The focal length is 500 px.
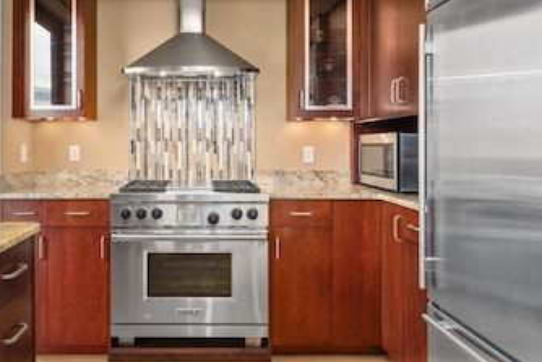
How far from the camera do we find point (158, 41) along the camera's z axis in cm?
343

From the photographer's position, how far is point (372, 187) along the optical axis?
3.23 m

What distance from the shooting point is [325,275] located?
299 cm

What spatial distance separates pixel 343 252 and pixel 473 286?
1128 mm

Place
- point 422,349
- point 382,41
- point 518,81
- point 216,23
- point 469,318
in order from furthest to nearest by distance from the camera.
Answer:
point 216,23, point 382,41, point 422,349, point 469,318, point 518,81

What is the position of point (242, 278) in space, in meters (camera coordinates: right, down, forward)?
(-0.17, 0.55, 2.93)

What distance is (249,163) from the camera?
3556 mm

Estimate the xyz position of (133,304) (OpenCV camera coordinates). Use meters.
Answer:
(-0.78, 0.69, 2.85)

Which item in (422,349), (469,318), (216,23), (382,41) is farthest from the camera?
(216,23)

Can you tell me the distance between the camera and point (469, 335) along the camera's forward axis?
1.94 metres

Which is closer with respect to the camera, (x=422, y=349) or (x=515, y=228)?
(x=515, y=228)

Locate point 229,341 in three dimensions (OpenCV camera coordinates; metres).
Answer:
(-0.25, 0.91, 2.98)

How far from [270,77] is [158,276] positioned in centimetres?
159

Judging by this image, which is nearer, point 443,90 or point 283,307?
point 443,90

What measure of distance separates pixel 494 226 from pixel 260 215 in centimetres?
140

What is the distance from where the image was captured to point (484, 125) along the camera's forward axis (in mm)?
1771

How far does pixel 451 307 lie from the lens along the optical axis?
6.73 feet

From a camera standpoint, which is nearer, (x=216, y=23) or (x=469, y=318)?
(x=469, y=318)

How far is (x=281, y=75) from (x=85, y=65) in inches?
53.3

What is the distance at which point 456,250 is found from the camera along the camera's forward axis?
6.48 feet

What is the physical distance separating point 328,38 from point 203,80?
2.90 ft

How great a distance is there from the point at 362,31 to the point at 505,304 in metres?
1.98

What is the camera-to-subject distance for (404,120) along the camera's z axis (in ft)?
10.9
